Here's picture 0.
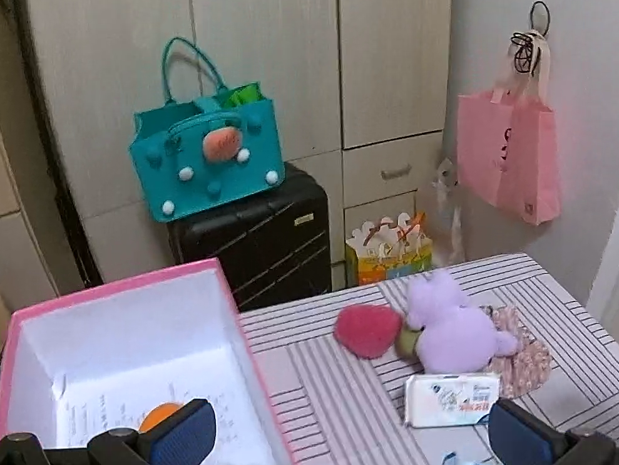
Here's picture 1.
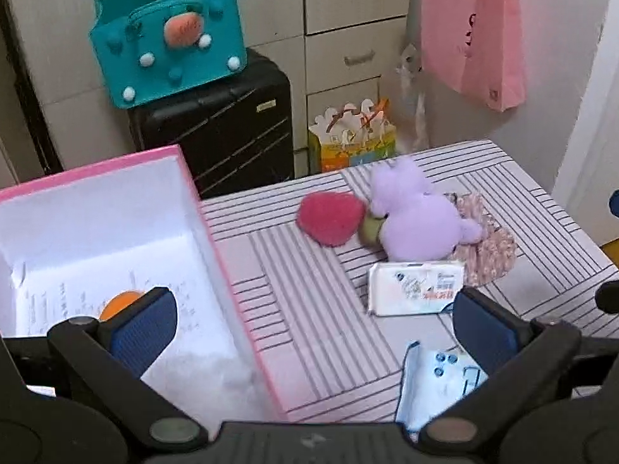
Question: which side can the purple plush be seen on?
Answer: right

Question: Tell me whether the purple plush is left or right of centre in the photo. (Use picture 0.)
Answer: right

